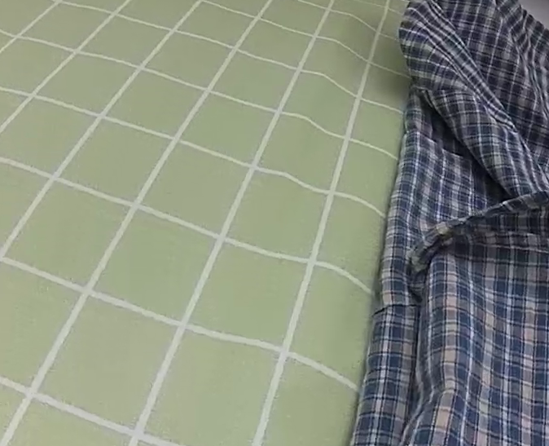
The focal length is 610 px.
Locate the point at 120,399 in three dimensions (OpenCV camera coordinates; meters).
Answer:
(-0.050, 0.055, 0.185)

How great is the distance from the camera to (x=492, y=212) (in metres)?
0.220

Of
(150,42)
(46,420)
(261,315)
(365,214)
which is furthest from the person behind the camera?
(150,42)

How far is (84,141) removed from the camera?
261 mm

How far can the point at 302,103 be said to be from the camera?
1.044 ft

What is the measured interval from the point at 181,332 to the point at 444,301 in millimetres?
96

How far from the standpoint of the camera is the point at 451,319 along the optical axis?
212mm

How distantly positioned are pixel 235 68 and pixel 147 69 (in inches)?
1.90

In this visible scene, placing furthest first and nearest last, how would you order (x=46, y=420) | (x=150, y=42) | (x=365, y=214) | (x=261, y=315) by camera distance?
(x=150, y=42) > (x=365, y=214) > (x=261, y=315) > (x=46, y=420)

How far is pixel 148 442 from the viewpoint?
177 mm

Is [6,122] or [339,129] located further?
[339,129]

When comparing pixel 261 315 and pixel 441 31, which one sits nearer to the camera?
pixel 261 315

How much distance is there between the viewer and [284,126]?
300mm

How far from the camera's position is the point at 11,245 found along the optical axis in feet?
0.702

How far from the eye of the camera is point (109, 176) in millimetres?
250

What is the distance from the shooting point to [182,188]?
255 millimetres

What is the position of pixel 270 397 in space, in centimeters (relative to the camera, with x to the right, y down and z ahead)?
(-0.1, 5.8, 19.8)

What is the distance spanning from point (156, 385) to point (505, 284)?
0.138 metres

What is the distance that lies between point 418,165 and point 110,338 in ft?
0.565

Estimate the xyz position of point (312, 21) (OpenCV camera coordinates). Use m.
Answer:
(0.025, -0.134, 0.385)

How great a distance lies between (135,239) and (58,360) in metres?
0.060

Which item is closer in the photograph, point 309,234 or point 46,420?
point 46,420

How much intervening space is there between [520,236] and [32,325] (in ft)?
0.594
